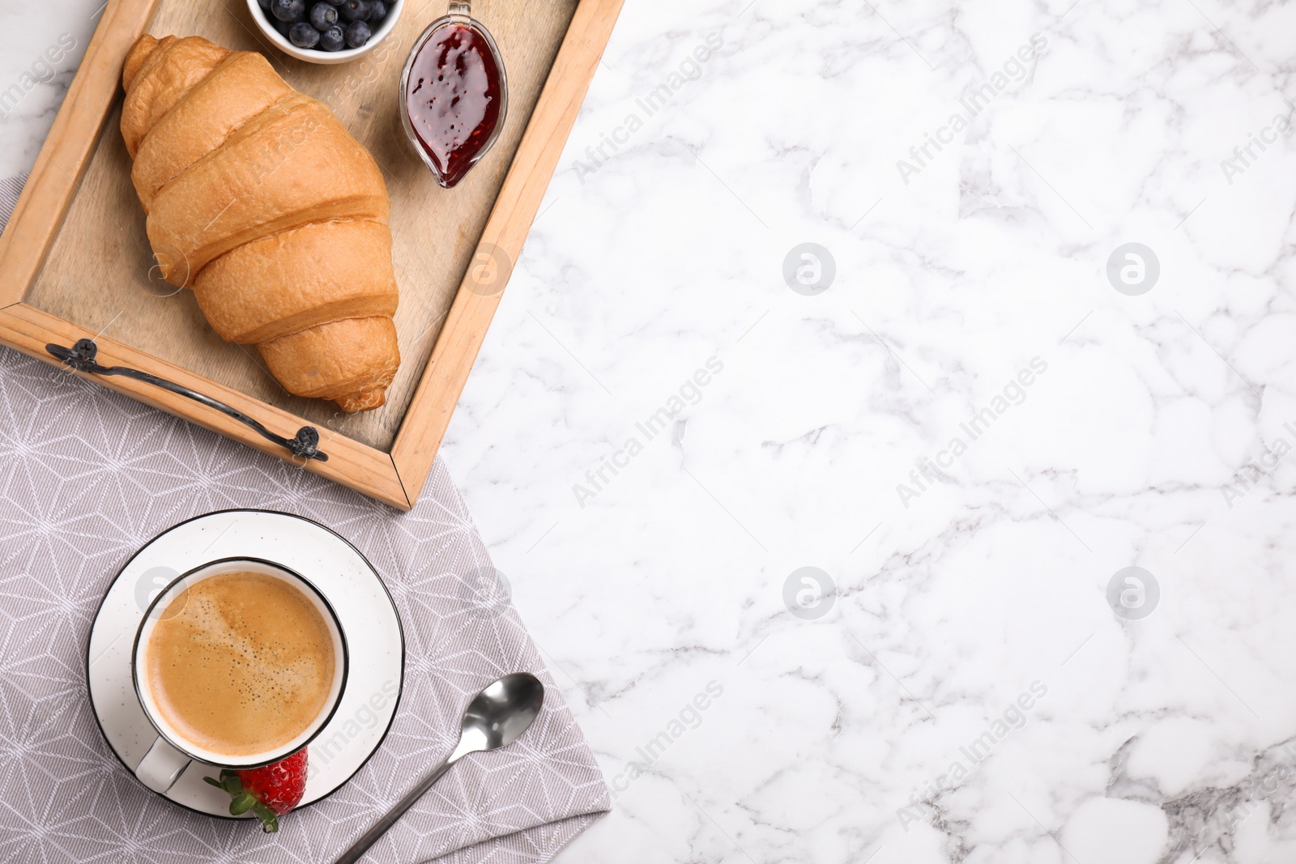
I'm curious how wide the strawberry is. 0.028 m.
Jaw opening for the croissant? 0.100 m.
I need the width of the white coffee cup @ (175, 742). 0.086 m.
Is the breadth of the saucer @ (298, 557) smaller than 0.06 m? Nope.
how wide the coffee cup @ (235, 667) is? 0.089 m.
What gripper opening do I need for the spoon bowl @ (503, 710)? 0.027 m.
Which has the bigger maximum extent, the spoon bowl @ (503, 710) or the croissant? The croissant.
